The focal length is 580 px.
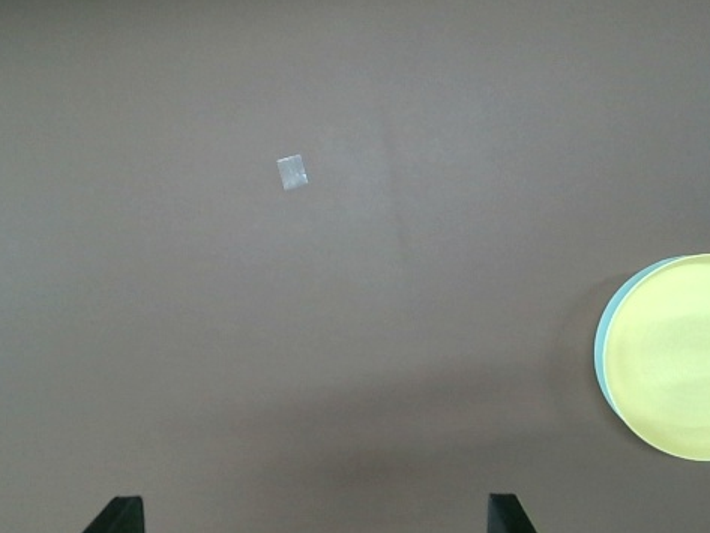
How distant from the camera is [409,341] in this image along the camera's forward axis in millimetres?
555

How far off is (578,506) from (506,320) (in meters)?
0.20

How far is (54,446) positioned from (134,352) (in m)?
0.13

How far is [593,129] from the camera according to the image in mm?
538

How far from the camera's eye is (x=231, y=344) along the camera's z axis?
0.57 m

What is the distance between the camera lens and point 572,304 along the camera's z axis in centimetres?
54.5

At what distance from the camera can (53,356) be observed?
22.77 inches

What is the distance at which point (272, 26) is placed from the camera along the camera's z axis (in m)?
0.55

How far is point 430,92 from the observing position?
21.50 inches

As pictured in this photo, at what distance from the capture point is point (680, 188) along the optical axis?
0.54 meters

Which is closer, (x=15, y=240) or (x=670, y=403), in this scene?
(x=670, y=403)

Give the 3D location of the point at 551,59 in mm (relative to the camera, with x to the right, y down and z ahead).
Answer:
(180, -189, 538)

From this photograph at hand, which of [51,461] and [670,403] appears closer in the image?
[670,403]

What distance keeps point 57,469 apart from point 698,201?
67.6 centimetres

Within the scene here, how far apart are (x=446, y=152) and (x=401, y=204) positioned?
0.06m

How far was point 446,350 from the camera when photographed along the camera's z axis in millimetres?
553

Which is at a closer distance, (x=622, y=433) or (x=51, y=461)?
(x=622, y=433)

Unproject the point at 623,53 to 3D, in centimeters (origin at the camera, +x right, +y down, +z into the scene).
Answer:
(24.4, -19.4, 53.4)

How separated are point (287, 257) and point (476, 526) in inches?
12.55

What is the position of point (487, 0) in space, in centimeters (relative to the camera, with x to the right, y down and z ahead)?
(12.1, -24.3, 54.0)

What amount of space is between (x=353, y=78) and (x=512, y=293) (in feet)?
0.82
